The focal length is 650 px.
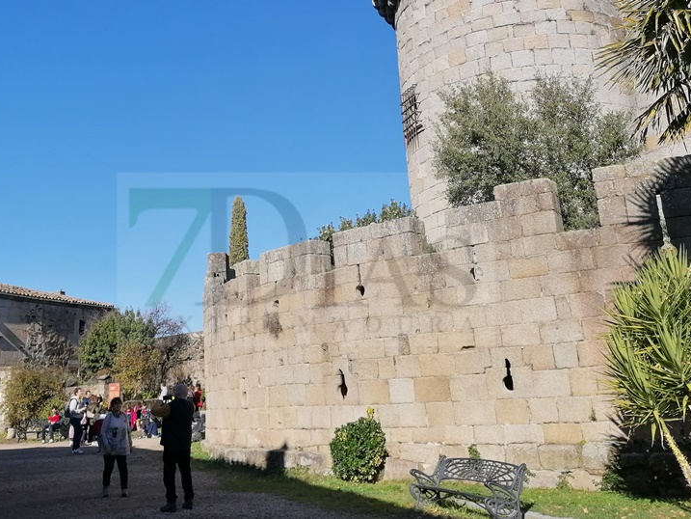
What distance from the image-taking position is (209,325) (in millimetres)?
14599

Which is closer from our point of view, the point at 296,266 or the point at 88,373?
the point at 296,266

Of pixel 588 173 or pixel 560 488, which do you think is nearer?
pixel 560 488

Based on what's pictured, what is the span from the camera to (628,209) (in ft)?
30.7

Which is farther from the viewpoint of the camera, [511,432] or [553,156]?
[553,156]

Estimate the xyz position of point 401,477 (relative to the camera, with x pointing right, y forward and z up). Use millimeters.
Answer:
(865, 10215, -3409)

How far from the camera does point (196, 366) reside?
2817cm

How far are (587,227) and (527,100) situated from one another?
14.0ft

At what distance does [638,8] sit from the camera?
7917mm

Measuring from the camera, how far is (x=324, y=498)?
30.4 ft

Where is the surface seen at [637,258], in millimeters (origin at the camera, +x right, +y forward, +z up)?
(4005, 9176, 19)

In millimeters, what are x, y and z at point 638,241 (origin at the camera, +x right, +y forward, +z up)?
(4043, 9233, 247)

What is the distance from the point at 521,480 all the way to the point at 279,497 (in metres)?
3.70

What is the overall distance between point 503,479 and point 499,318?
2667 mm

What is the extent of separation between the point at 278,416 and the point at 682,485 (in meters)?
6.66

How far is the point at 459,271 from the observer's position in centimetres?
1026

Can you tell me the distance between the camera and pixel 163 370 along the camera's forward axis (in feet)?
94.4

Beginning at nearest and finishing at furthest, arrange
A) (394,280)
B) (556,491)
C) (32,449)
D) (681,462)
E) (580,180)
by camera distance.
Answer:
(681,462) → (556,491) → (394,280) → (580,180) → (32,449)

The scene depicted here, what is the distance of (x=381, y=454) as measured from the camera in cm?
1034

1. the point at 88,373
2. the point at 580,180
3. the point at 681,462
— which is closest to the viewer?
the point at 681,462

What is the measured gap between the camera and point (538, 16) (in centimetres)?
1600

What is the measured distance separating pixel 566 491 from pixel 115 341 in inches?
1051

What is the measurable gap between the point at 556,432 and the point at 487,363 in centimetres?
134
